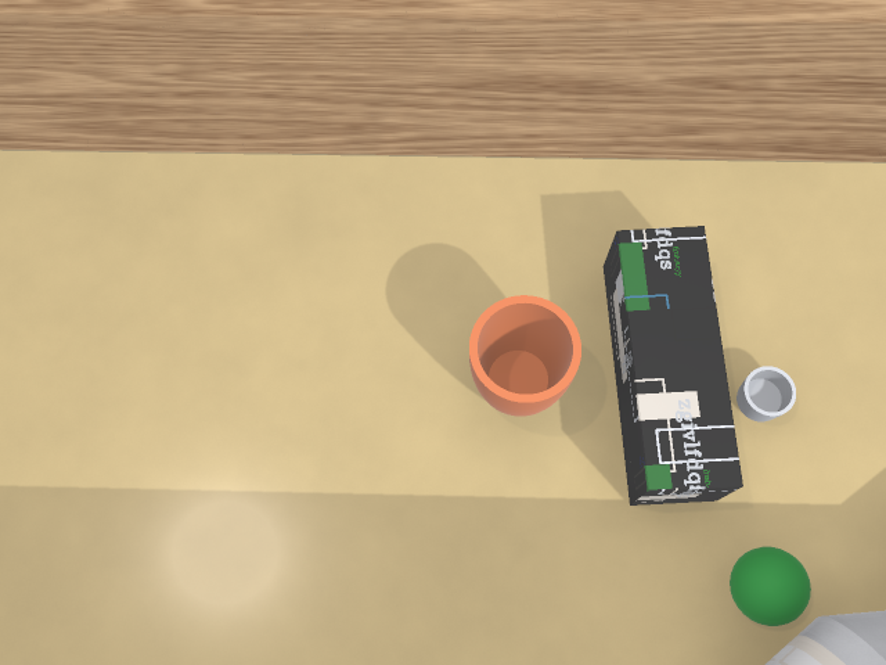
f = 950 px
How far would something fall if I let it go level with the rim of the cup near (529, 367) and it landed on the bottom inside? 6.5 centimeters
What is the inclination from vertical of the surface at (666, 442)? 90 degrees
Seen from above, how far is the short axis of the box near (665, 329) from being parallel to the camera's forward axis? 87 degrees
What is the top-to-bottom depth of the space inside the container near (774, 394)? 1.7 centimeters
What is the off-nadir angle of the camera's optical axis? 18 degrees
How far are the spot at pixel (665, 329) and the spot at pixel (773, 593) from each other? 15.4 centimeters
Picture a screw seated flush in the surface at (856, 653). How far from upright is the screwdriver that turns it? 29 degrees
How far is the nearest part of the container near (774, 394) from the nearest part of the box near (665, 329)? 2.0 centimeters
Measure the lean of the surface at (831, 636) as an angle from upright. 35 degrees
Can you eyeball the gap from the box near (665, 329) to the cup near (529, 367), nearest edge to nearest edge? 3.0 centimeters
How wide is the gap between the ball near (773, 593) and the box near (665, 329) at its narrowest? 3.2 centimeters
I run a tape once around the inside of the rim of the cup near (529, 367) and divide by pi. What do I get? 5.3 centimeters
